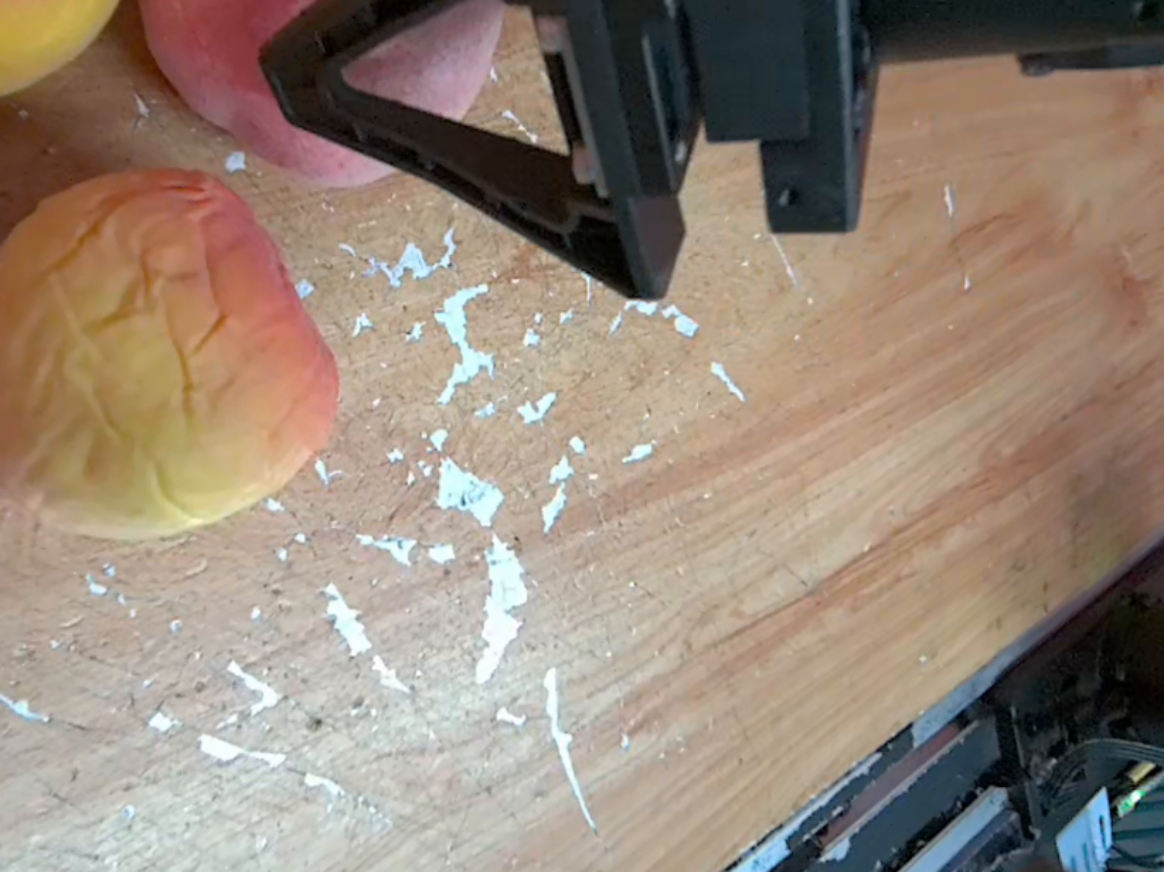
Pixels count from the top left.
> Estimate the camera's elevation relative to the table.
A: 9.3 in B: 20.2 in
A
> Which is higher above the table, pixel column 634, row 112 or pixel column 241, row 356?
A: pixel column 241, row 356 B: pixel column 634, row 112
B
